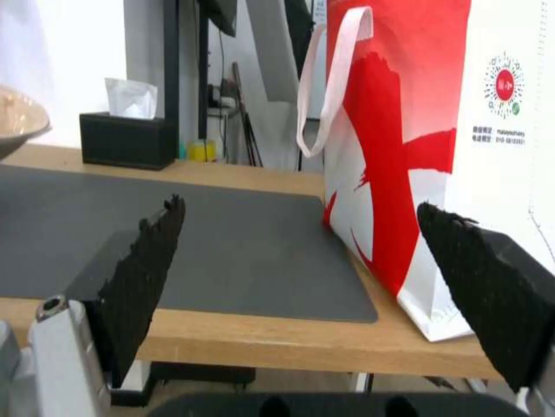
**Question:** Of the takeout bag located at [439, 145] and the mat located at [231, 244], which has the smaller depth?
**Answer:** the takeout bag

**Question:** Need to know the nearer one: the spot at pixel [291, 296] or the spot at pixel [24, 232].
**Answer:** the spot at pixel [291, 296]

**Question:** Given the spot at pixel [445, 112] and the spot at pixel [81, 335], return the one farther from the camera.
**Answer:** the spot at pixel [445, 112]

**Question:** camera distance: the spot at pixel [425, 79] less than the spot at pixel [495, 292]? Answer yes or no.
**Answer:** no

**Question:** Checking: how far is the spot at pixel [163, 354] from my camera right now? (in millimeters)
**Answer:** around 255mm

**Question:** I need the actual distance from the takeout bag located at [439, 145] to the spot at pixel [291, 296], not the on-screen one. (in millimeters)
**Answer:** around 194mm

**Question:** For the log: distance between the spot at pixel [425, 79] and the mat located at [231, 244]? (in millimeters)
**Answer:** around 292mm

